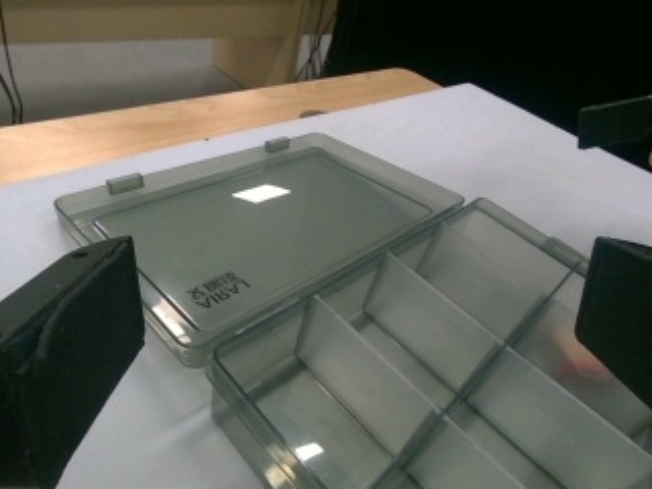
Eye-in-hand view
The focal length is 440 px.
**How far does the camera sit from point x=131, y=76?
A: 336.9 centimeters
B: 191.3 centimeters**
B: 191.3 centimeters

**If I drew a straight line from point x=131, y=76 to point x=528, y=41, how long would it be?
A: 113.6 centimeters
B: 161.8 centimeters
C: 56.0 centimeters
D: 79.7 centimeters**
B: 161.8 centimeters

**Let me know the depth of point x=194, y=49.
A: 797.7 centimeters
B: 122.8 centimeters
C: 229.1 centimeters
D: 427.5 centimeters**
C: 229.1 centimeters

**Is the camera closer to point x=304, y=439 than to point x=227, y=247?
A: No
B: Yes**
B: Yes

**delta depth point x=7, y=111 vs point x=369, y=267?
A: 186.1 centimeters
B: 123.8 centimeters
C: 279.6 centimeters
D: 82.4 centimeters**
B: 123.8 centimeters

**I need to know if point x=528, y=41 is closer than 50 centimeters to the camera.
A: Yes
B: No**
B: No

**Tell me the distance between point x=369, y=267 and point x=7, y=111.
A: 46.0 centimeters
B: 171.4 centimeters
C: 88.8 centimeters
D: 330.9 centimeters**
B: 171.4 centimeters

